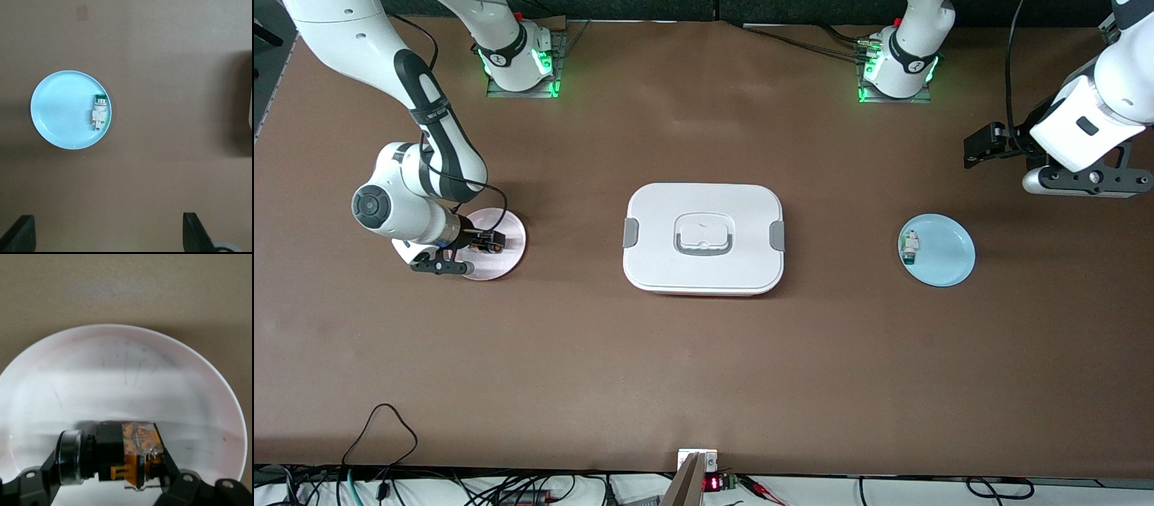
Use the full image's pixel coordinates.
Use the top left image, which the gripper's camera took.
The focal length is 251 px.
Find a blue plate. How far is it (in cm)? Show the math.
Location: (56, 112)
Endpoints: (30, 110), (111, 110)
Apparent size = 111 - 30 = 81 px
Actual size ≈ 18.6 cm
Distance from the camera = focal length · actual size / apparent size = 251 · 18.6 / 81 = 57.6 cm
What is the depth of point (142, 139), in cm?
61.1
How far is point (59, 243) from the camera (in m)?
0.689
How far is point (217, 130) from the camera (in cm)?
60.7
